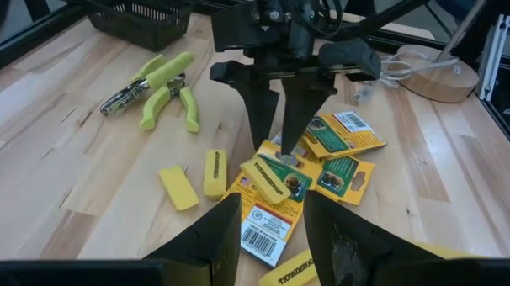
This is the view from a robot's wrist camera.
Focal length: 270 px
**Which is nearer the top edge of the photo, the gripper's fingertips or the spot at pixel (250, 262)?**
the gripper's fingertips

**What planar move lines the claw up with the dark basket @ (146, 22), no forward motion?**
left: 162 millimeters, up: 101 millimeters

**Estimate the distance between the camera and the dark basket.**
393 millimeters

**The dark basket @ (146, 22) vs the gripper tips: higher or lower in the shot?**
higher

